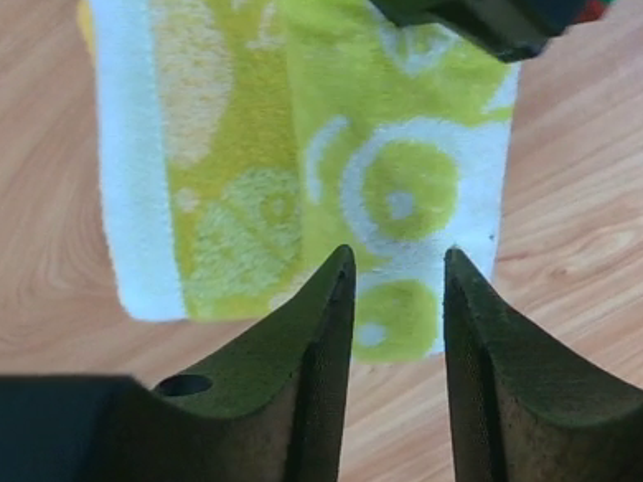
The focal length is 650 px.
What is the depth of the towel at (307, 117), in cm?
18.2
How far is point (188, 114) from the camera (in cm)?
18.3
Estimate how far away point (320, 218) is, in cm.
16.3
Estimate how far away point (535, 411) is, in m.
0.06
